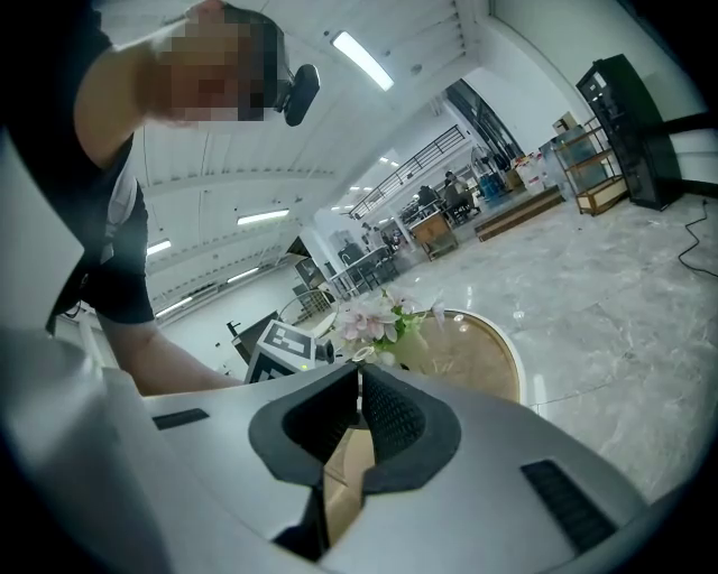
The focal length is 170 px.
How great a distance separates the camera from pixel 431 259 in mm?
3215

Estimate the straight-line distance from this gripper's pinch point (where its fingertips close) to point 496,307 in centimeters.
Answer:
122.7

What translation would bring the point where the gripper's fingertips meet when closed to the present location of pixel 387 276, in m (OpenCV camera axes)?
(0.673, -0.200, 3.965)

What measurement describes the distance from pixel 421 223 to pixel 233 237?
4221mm

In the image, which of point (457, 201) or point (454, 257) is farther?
point (457, 201)

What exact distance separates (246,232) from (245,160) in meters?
2.205

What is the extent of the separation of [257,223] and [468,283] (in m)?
4.519

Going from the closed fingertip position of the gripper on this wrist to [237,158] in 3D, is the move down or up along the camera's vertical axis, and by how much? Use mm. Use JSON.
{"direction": "up", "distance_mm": 1821}

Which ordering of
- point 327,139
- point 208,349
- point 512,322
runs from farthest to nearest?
point 208,349 > point 327,139 > point 512,322

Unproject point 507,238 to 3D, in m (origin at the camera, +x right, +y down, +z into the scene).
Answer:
(1.915, -0.574, 1.751)

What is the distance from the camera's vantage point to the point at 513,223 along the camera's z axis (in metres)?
1.913

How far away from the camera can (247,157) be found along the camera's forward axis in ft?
6.137

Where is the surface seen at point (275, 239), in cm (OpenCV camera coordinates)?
(-269.4, -136.8, 495.7)

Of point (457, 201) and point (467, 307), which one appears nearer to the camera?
point (467, 307)

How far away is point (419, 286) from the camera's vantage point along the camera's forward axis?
91.01 inches

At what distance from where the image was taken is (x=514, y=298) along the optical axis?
0.872 meters

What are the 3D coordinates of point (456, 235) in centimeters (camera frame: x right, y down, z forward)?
(189.9, -92.1, 303.3)

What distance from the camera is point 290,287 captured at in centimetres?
548.1

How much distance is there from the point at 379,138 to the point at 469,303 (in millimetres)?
3894

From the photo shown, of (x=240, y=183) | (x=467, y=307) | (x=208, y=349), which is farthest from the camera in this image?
(x=208, y=349)

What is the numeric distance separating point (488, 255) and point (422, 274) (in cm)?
115.2

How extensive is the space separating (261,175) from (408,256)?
3.298 m

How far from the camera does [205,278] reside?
3.981 meters

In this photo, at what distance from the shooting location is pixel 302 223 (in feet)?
15.672

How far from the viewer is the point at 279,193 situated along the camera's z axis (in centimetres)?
319.5

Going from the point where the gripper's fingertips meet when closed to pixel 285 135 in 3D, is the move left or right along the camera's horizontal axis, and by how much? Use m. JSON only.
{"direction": "left", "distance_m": 1.104}

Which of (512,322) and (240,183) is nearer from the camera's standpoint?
(512,322)
